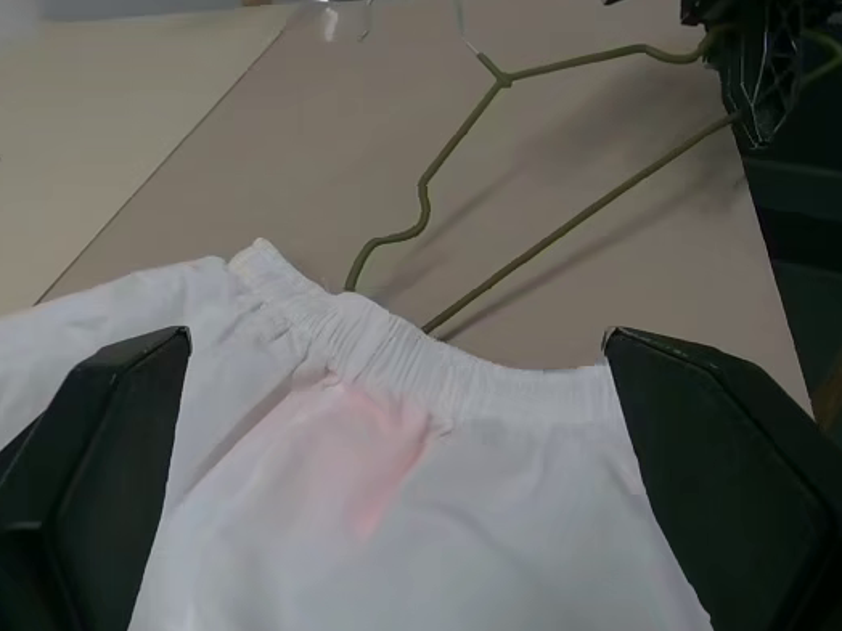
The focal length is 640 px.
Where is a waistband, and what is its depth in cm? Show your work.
Pixel: (378, 354)
Edge pixels: (250, 292), (613, 422)
Size in the image = sqrt((613 - 250)^2 + (422 - 292)^2) = 386 px
Real size: about 17.8 cm
Distance = focal length * real size / size in the image = 640 * 17.8 / 386 = 29.5 cm
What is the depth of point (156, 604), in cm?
21.3
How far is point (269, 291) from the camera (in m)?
0.32
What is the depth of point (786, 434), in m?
0.07
